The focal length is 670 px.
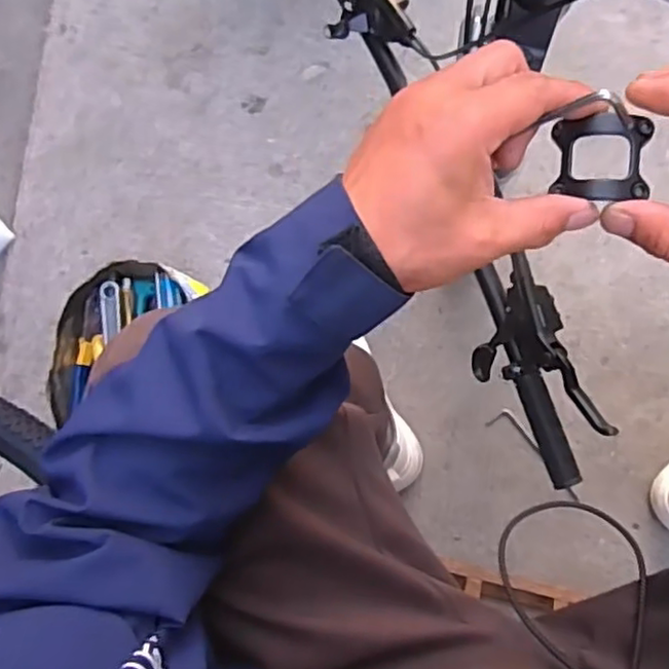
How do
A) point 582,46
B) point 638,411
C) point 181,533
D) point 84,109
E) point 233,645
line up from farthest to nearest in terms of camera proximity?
point 84,109 → point 582,46 → point 638,411 → point 233,645 → point 181,533

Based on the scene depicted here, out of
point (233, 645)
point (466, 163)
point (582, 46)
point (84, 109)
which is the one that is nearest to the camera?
point (466, 163)

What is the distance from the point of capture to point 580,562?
842 mm

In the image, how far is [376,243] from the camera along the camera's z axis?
308 mm

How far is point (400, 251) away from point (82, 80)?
95.9cm

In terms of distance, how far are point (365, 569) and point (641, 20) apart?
2.706 ft

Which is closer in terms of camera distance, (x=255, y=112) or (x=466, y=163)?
(x=466, y=163)

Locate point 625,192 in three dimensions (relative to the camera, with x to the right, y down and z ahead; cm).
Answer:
(14.8, -7.2, 33.0)

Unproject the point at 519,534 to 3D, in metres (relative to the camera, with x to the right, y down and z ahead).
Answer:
(0.240, 0.260, 0.836)

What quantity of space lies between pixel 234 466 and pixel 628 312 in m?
0.72

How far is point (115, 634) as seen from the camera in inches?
12.43

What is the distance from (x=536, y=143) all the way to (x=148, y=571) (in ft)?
2.67

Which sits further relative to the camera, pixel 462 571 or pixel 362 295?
pixel 462 571

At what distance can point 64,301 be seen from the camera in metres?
0.99

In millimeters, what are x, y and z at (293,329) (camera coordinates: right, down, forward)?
(-19, -2, 316)

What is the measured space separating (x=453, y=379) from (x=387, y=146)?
24.88 inches

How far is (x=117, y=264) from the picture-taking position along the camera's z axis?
0.99 metres

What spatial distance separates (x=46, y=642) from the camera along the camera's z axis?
30.3 cm

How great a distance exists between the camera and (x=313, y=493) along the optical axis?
478 millimetres

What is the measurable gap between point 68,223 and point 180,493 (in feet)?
2.64

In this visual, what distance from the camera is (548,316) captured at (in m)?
0.59

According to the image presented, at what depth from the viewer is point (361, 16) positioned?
725 mm
